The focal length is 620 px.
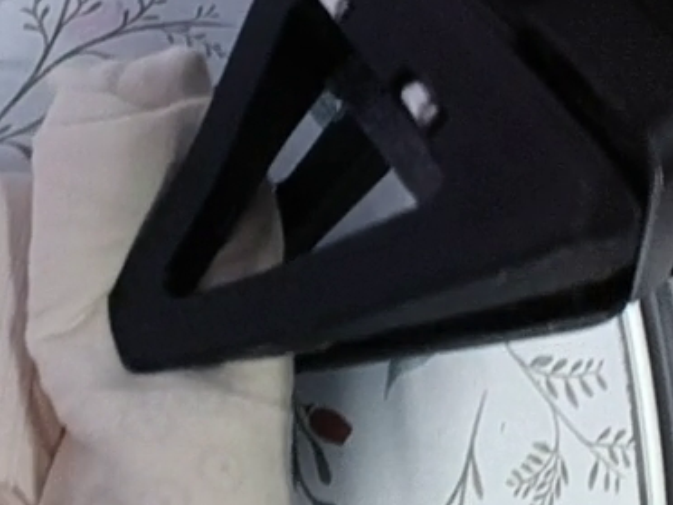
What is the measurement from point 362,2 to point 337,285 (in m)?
0.036

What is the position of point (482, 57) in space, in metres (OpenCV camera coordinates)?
(0.016, -0.021, 0.064)

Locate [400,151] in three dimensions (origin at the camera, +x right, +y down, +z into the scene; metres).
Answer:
(0.009, -0.014, 0.088)

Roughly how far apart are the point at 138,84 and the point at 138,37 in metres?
0.051

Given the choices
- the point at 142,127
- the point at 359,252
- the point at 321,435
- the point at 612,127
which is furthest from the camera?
the point at 321,435

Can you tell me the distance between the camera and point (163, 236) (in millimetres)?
92

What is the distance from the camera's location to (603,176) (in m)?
0.056

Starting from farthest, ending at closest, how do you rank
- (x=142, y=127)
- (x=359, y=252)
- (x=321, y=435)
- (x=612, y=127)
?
(x=321, y=435) > (x=142, y=127) > (x=359, y=252) > (x=612, y=127)

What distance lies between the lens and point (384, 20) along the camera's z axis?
0.072m

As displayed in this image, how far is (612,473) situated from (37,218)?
6.56 inches

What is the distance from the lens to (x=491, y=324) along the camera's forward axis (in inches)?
3.68

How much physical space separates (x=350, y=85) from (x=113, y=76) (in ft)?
0.146

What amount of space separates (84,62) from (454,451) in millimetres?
132

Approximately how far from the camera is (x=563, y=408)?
0.163m

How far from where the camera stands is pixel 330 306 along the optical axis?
7.7 centimetres

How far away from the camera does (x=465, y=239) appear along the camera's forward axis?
0.215ft

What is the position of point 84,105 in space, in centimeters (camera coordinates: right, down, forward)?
(-4.4, -2.6, 10.0)

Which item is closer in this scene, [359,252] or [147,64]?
[359,252]

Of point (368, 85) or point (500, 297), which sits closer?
point (500, 297)

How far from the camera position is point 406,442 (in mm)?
142

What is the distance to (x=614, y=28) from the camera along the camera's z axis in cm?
4.8

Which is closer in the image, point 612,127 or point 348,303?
point 612,127
